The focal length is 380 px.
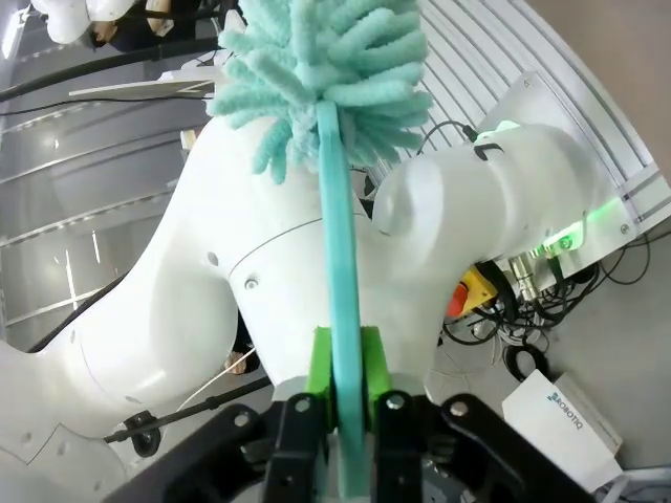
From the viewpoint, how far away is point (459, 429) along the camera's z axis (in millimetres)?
90

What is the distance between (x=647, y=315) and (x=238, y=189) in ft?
4.208

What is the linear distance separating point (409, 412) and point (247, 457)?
0.151 ft

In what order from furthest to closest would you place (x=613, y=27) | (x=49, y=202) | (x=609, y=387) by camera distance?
(x=49, y=202)
(x=609, y=387)
(x=613, y=27)

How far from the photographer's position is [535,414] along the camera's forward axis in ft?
4.211

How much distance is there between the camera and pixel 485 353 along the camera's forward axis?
1.604 metres

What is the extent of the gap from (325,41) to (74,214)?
3.511m

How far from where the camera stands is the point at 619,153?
32.5cm

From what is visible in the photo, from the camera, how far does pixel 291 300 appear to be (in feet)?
0.738

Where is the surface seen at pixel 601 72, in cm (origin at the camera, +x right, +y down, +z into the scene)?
(20.5, -14.3, 21.3)

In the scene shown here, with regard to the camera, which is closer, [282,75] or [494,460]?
[494,460]

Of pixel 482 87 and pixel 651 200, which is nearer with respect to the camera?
pixel 651 200

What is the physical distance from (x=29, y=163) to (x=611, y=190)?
3.963 metres

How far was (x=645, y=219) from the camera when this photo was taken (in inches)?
12.50

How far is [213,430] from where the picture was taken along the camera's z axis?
92 mm

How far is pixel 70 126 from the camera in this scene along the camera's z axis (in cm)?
288.1

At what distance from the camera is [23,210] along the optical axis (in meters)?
2.516

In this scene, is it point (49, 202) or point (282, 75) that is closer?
point (282, 75)

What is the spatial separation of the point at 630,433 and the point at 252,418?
1564 millimetres

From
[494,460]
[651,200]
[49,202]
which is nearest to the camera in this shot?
[494,460]

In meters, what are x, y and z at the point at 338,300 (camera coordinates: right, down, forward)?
(0.001, 0.013, 0.116)

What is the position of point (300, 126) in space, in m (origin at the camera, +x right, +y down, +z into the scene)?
(-0.013, -0.051, 0.139)

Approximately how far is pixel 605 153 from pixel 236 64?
40.5 cm
